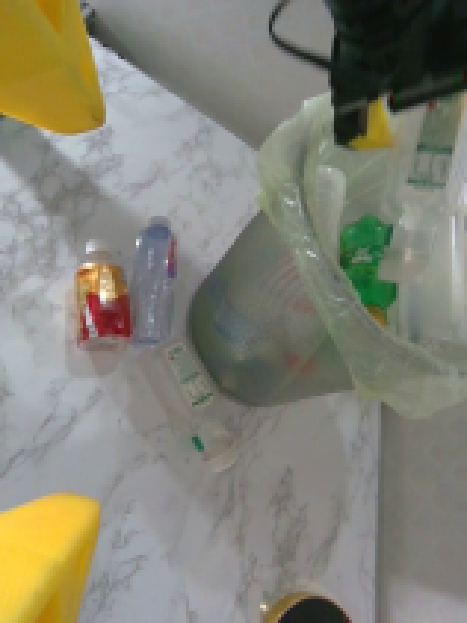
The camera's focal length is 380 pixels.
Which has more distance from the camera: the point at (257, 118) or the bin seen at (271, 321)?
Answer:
The point at (257, 118).
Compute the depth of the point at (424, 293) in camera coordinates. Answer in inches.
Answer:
15.0 inches.
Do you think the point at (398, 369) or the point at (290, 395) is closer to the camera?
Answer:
The point at (398, 369).
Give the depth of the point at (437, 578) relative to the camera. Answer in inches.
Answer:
18.9 inches.
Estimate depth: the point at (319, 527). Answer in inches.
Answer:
20.1 inches.
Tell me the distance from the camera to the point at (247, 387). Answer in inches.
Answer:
18.2 inches.
